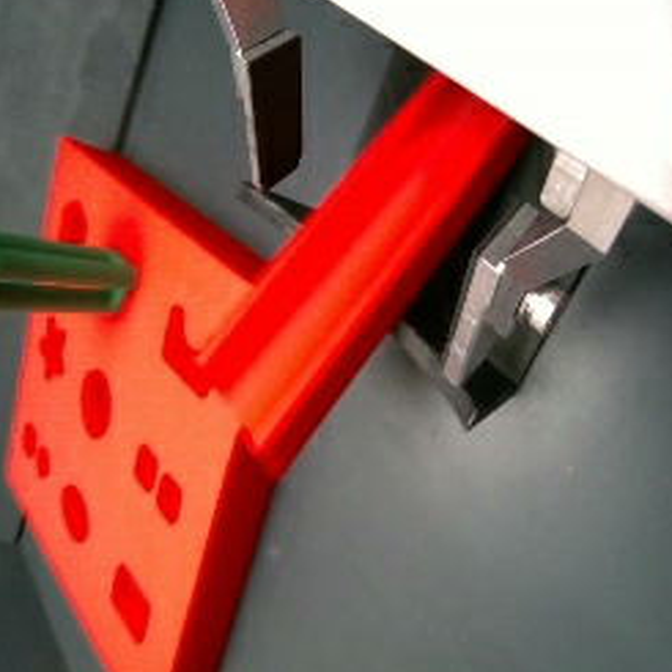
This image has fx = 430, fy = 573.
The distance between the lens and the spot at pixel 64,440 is 31 centimeters.
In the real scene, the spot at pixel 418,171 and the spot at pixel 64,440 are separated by 29 centimeters, point to point.
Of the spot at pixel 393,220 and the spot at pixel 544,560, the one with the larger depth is the spot at pixel 544,560.
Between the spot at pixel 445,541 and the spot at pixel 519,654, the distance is 5 centimeters.
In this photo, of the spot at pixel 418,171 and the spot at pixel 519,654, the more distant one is the spot at pixel 519,654.
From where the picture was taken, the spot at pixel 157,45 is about 33 centimeters away.
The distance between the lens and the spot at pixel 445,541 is 21 centimeters.
